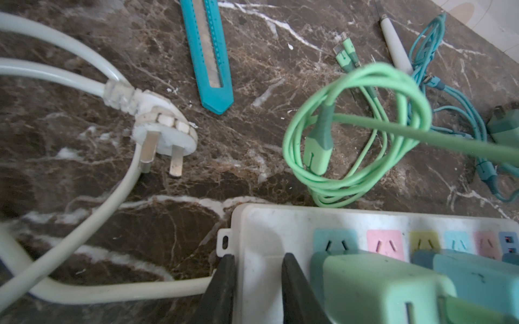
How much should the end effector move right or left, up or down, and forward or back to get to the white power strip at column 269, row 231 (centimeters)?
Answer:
Right: 0.8 centimetres; up: 1.3 centimetres; forward: 1.0 centimetres.
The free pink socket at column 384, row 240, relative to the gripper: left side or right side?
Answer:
Right.
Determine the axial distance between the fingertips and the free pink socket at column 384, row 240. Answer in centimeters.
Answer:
2.6 centimetres.
